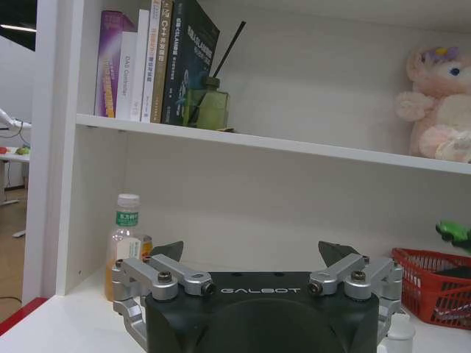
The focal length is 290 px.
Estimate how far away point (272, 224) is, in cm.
77.2
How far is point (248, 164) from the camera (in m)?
0.758
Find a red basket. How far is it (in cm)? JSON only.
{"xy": [437, 298], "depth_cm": 60.1}
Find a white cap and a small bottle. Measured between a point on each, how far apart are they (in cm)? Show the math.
White cap: at (126, 200), depth: about 54.7 cm
Small bottle: at (123, 240), depth: about 54.2 cm
Offset across the image: about 7.6 cm
Depth offset = 54.7 - 54.2 = 0.5 cm
Distance = sqrt(offset across the image^2 + depth offset^2) = sqrt(7.6^2 + 0.5^2) = 7.6 cm
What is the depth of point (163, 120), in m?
0.563
